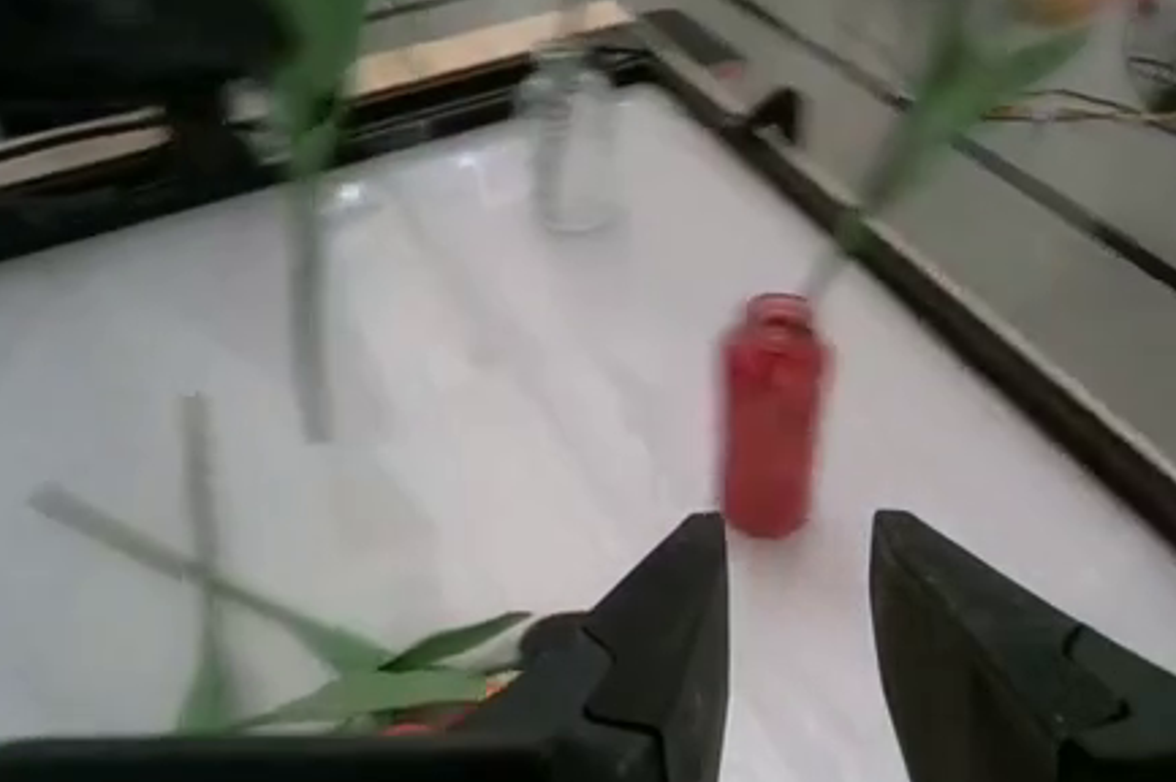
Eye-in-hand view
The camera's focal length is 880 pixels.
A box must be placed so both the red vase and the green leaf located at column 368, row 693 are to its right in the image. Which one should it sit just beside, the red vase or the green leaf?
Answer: The green leaf
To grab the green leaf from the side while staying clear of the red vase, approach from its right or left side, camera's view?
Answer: Left
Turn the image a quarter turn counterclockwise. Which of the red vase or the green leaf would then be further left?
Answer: The red vase
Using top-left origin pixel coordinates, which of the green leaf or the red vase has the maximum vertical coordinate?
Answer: The green leaf
